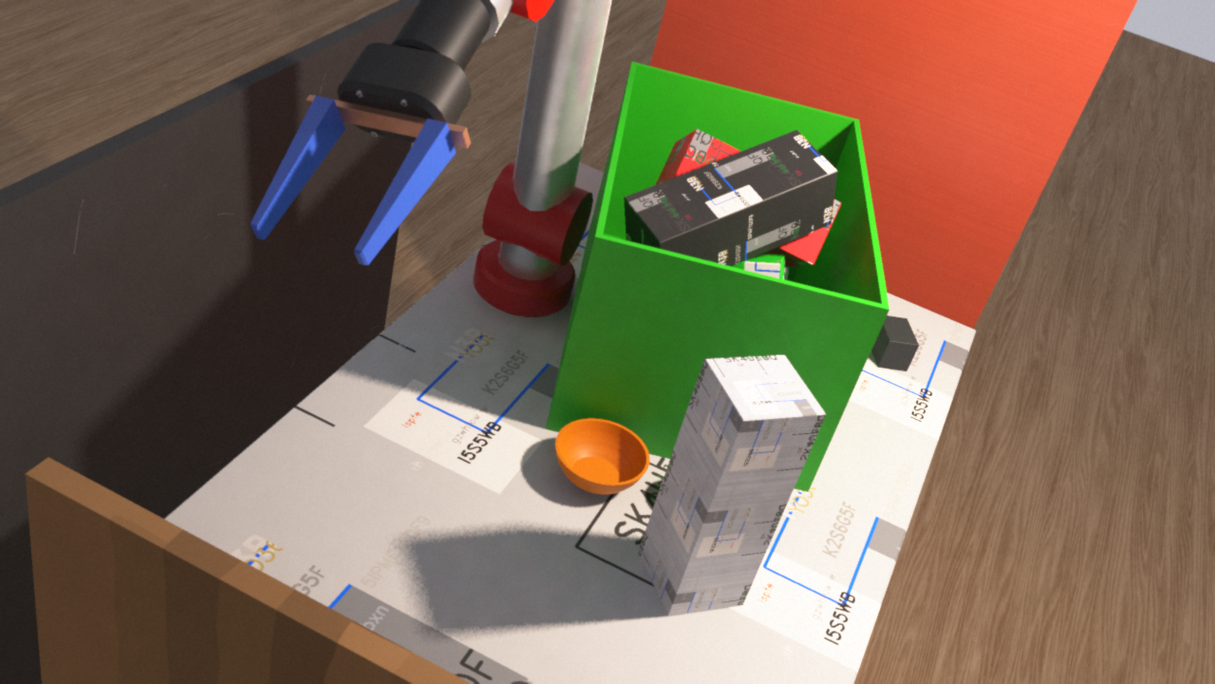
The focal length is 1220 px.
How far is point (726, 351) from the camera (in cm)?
108.9
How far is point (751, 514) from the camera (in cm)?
95.9
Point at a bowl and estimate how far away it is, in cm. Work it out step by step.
Location: (601, 455)
Edges: (569, 424), (631, 485)
Apparent size = sqrt((631 - 569)**2 + (485 - 424)**2) = 87 px
Real size ~ 8.1 cm
Depth = focal length * real size / apparent size = 1220 * 8.1 / 87 = 113.6 cm
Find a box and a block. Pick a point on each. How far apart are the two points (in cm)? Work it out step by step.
Box: pixel (738, 203), depth ~ 109.4 cm
Block: pixel (895, 345), depth ~ 135.3 cm
Difference in the image plane ~ 23.9 cm
Depth difference = 135.3 - 109.4 = 25.9 cm
Distance = sqrt(difference in the image plane**2 + depth difference**2) = sqrt(23.9**2 + 25.9**2) = 35.2 cm
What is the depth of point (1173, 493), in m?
2.596
